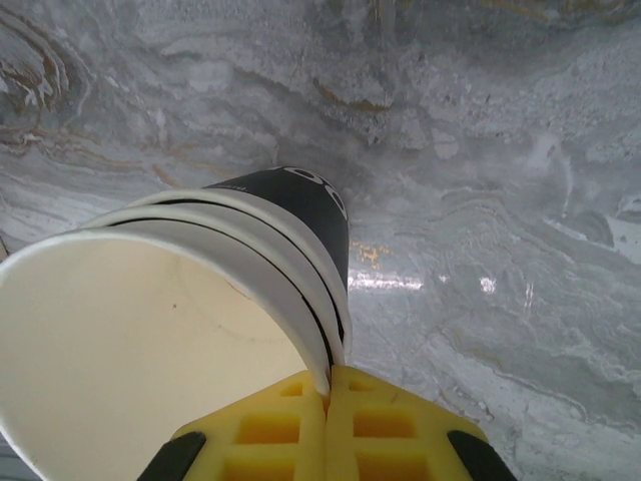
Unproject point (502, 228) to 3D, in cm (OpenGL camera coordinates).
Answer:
(9.5, 0.6, -20.5)

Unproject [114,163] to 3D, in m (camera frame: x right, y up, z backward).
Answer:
(-0.121, 0.045, -0.227)

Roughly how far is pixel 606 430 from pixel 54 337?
0.30m

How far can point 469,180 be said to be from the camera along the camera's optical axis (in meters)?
0.20

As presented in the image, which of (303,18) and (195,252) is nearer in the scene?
(195,252)

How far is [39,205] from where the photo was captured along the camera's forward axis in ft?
0.81

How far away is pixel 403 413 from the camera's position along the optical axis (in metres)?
0.07

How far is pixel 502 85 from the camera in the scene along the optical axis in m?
0.18

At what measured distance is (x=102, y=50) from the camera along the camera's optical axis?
20.4cm

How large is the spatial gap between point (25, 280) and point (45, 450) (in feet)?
0.16

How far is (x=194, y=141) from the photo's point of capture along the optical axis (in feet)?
0.70

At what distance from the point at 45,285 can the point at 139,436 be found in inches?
2.23

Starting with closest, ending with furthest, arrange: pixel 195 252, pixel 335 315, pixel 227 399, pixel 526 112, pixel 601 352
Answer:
1. pixel 195 252
2. pixel 335 315
3. pixel 227 399
4. pixel 526 112
5. pixel 601 352

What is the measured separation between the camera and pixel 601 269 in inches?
8.05

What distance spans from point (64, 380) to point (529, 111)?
0.21 m

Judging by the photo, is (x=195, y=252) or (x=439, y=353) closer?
(x=195, y=252)

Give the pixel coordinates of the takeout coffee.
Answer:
[300,200]

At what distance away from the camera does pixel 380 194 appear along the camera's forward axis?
0.686ft
